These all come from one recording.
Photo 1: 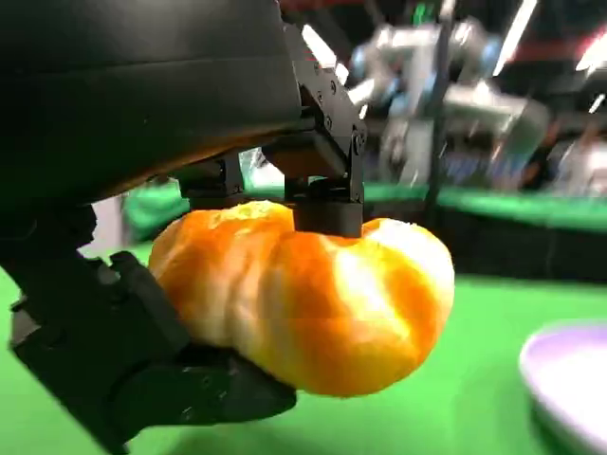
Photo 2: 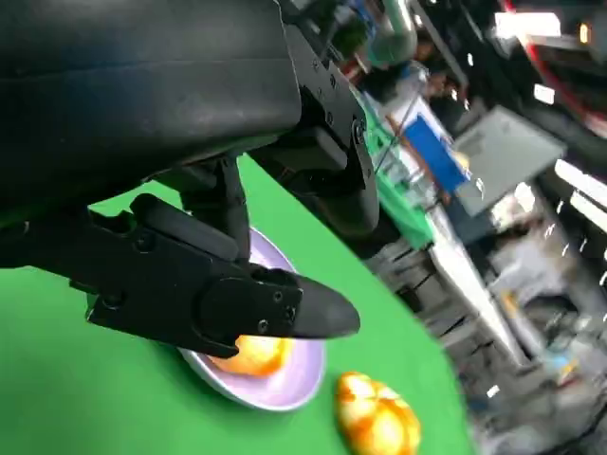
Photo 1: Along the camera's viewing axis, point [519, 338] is 10.5 inches out.
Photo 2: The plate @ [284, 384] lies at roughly 13.1 inches from the camera.
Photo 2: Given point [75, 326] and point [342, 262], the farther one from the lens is point [342, 262].
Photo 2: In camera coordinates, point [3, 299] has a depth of 8.1 inches.
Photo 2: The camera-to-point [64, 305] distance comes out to 9.1 inches.
